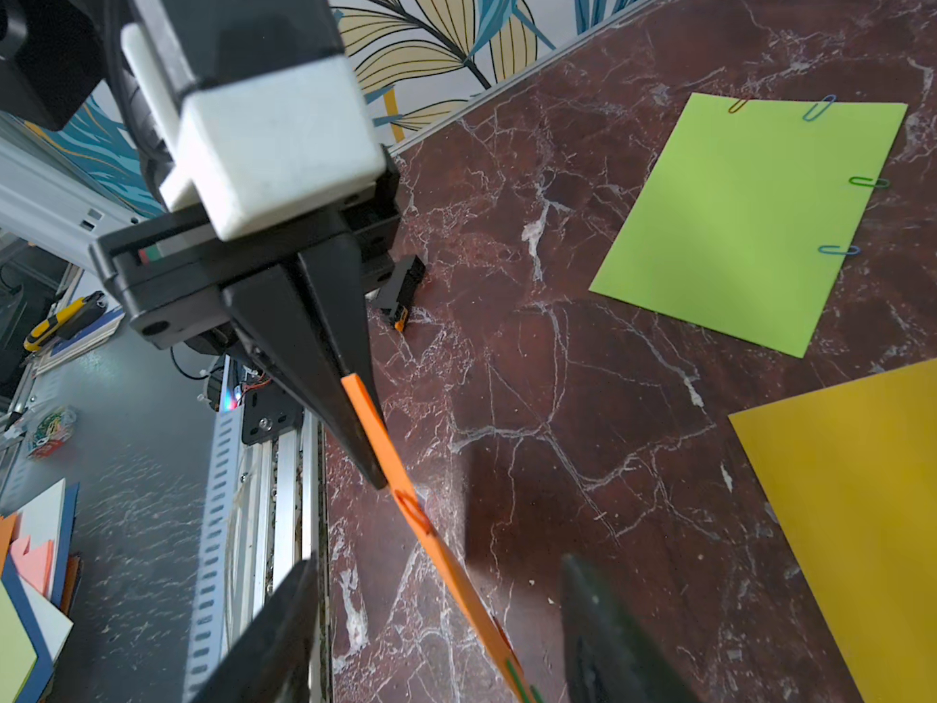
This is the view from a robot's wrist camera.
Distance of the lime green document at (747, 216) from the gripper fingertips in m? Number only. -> 0.372
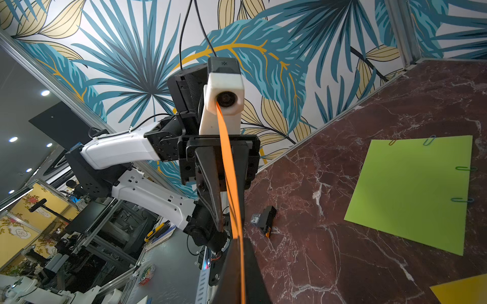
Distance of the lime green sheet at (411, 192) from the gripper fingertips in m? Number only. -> 0.373
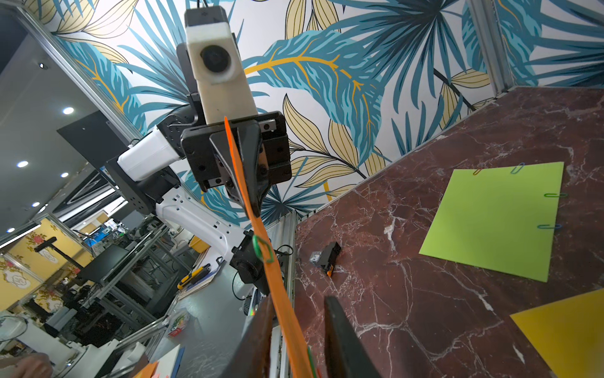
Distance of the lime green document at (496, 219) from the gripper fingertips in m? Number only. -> 0.397
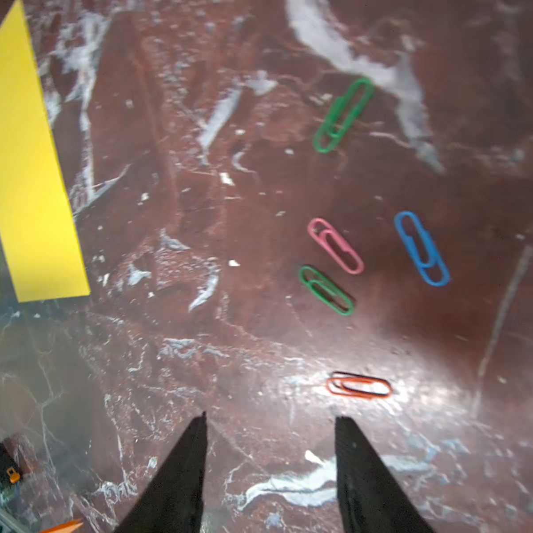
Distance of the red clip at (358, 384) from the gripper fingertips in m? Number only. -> 0.054
